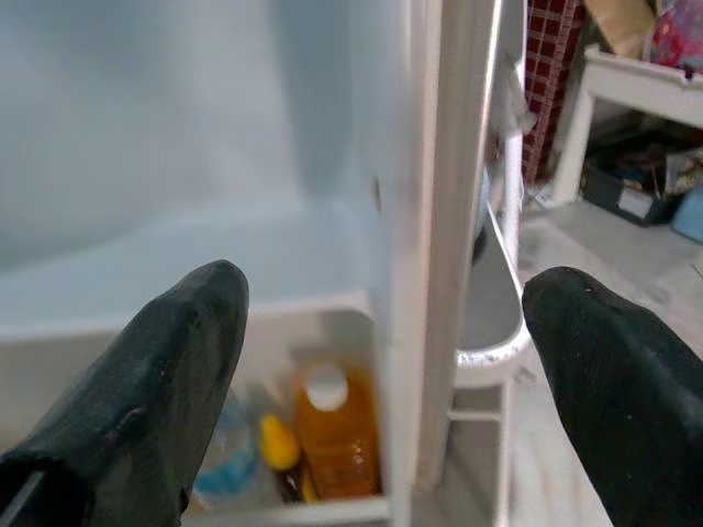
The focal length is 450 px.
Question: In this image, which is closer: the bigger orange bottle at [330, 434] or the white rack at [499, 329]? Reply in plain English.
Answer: Between the bigger orange bottle at [330, 434] and the white rack at [499, 329], the one that comes first in depth is the bigger orange bottle.

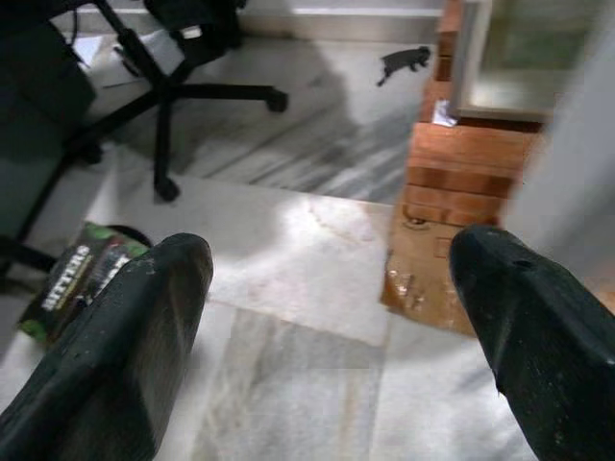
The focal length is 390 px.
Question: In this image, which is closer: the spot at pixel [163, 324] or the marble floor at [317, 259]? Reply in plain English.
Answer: Between the spot at pixel [163, 324] and the marble floor at [317, 259], the one that comes first in depth is the spot at pixel [163, 324].

